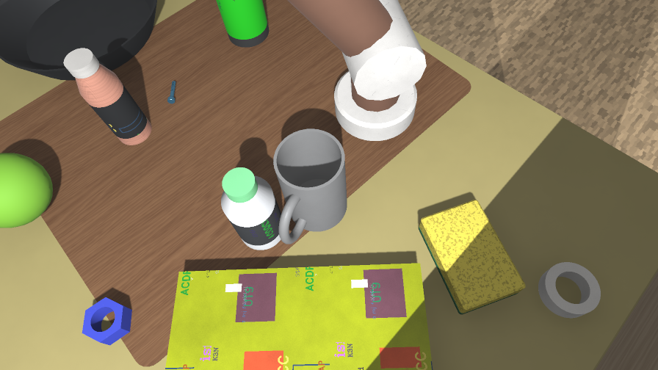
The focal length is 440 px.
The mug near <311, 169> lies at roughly 49.6 centimeters from the camera.
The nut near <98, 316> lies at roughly 45.2 centimeters from the camera.
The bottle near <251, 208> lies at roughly 40.9 centimeters from the camera.
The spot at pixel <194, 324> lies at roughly 42.5 centimeters from the camera.
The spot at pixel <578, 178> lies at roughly 50.4 centimeters from the camera.
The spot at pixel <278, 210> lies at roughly 45.6 centimeters from the camera.
